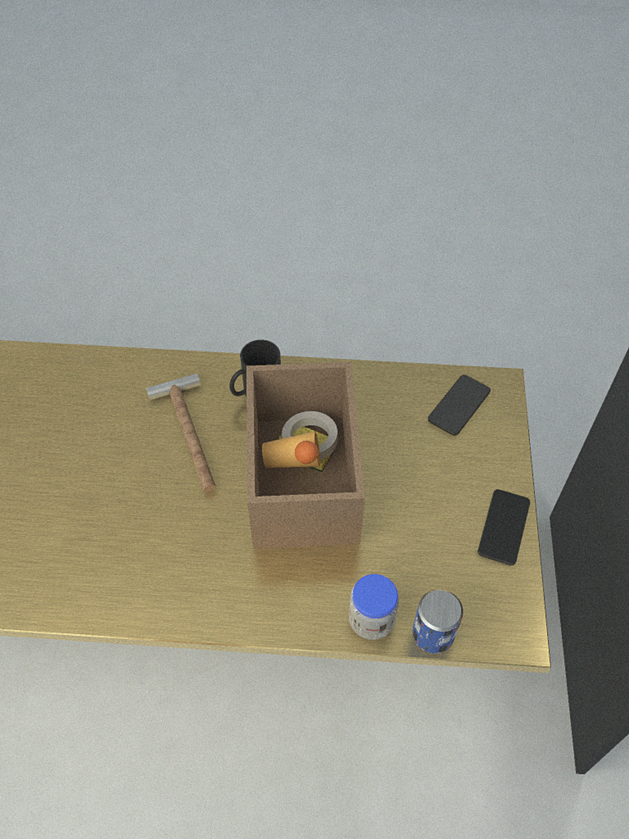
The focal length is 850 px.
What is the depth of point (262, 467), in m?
1.683
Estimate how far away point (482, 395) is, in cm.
178.1
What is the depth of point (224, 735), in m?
2.020
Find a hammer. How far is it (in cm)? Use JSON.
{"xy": [186, 424], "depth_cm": 171.6}
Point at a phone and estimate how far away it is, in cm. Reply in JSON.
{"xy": [504, 527], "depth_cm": 160.1}
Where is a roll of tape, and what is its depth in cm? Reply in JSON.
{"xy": [317, 421], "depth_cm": 169.4}
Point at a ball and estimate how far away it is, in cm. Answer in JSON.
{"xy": [306, 452], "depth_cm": 152.6}
